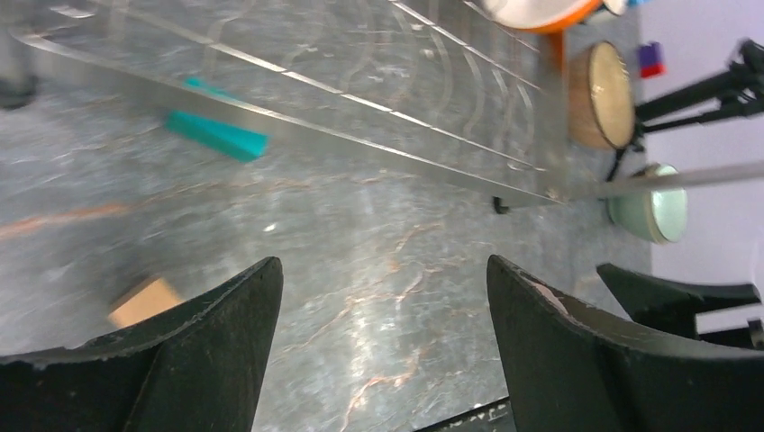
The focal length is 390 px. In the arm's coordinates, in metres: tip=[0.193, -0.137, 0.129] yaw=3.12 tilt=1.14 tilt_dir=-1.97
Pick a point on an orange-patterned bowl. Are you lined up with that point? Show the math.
Orange-patterned bowl: at (532, 22)
Spot straight below the gripper: (259, 265)
Gap right in the image ≈ 0.192 m
Gap up in the image ≈ 0.201 m
Image right, in the arm's axes = (cos(yaw), sin(yaw)) = (cos(3.12), sin(3.12)) = (-1.000, 0.022)
Image up, in the arm's axes = (-sin(yaw), cos(yaw)) = (-0.022, -1.000)
Move = gap right × image right + gap up × image up = 0.192 × (-1.000, 0.022) + 0.201 × (-0.022, -1.000) = (-0.196, -0.197) m
New position = tip + move = (0.193, -0.137) + (-0.196, -0.197) = (-0.003, -0.334) m
Length of the move = √((-0.196)² + (-0.197)²) = 0.278 m
Lined up (within 0.02 m)? 0.278 ≥ 0.02, so no
